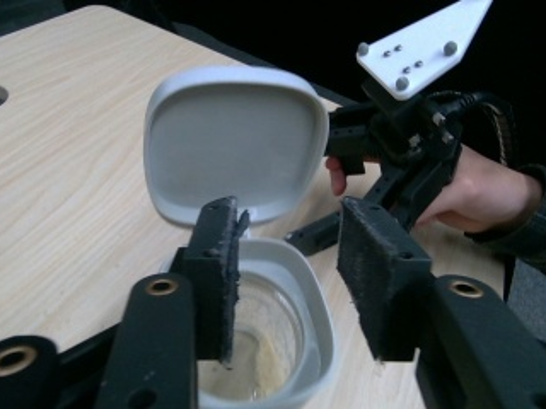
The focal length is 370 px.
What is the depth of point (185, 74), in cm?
13.0
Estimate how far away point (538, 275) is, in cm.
114.4
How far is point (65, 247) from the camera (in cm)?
27.3
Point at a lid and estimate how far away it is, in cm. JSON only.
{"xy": [236, 121], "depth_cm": 14.7}
